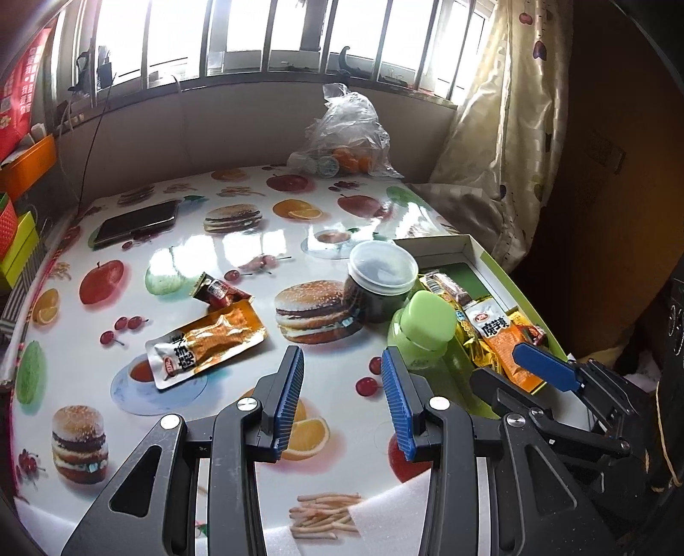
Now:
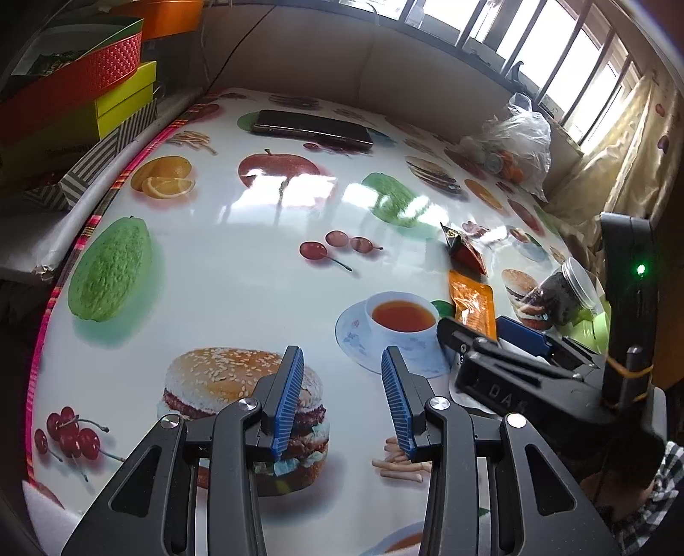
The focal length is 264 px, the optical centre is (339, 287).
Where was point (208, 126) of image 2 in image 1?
[71, 253]
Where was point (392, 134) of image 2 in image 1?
[208, 191]
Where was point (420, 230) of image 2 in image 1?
[185, 289]
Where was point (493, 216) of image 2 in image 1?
[298, 230]
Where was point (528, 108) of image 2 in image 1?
[342, 93]
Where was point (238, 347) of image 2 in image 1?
[72, 405]
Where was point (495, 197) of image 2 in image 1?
[315, 206]
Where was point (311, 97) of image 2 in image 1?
[152, 182]
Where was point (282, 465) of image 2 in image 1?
[92, 466]
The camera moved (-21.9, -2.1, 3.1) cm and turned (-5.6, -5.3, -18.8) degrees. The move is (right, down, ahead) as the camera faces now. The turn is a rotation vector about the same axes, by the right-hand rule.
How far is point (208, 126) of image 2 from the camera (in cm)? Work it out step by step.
Match in image 1: (71, 253)
Lens distortion: too large to triangulate
Estimated depth ≈ 26.0 cm
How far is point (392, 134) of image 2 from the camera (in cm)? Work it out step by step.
Match in image 1: (208, 191)
Lens distortion: too large to triangulate
Estimated depth ≈ 39.3 cm
